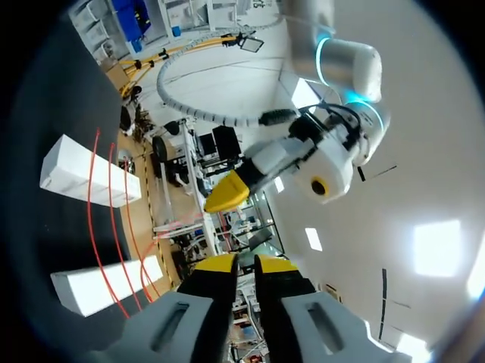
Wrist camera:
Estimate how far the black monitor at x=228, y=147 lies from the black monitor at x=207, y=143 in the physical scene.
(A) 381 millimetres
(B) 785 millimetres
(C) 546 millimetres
A
